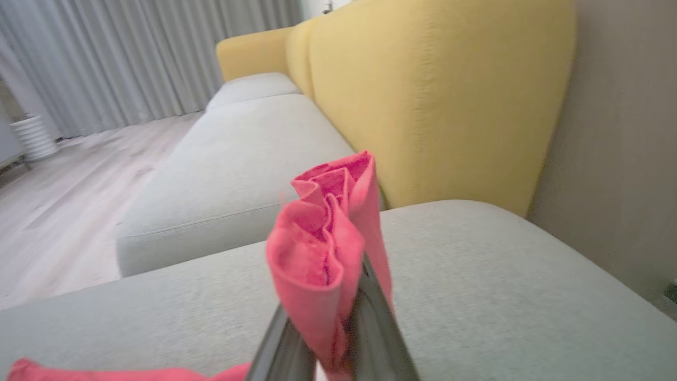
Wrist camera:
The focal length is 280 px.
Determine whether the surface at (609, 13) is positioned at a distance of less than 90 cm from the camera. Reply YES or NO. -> YES
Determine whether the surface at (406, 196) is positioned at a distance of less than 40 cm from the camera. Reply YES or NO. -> NO
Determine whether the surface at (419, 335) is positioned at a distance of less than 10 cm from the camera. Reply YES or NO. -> NO
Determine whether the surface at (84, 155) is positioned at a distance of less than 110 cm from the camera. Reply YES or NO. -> NO
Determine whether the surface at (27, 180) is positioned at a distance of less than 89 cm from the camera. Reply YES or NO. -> NO
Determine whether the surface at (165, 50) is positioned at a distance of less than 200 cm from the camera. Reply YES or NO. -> NO
